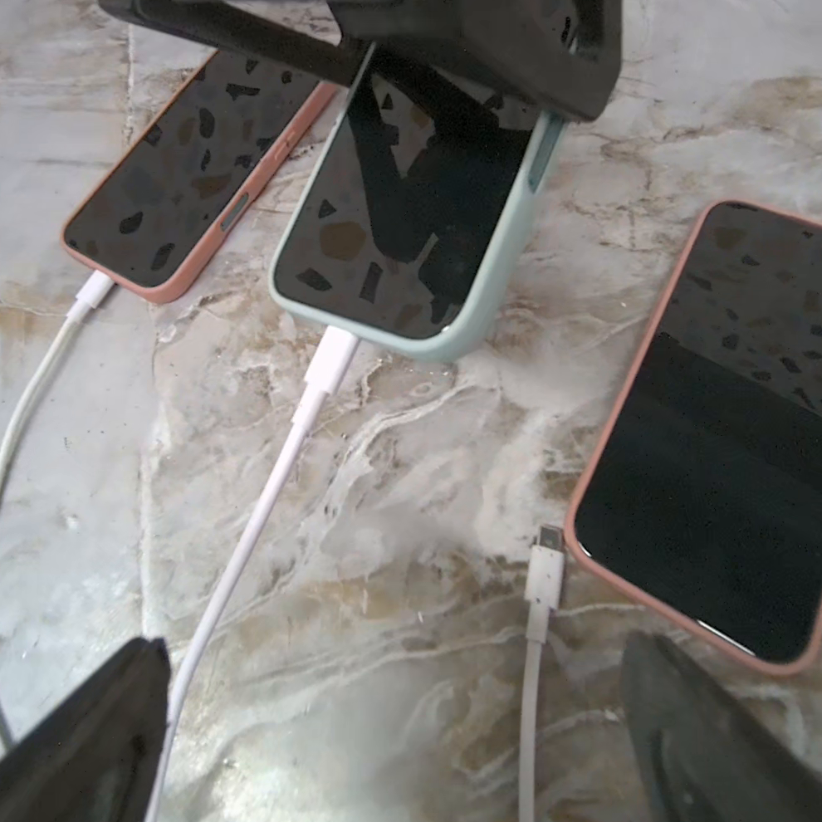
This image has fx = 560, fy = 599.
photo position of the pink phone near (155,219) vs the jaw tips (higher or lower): higher
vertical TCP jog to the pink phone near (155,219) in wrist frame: 2 cm up
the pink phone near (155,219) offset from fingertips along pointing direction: 19 cm
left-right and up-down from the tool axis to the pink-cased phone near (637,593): 7 cm right, 5 cm down
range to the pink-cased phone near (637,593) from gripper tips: 10 cm
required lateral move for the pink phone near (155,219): left
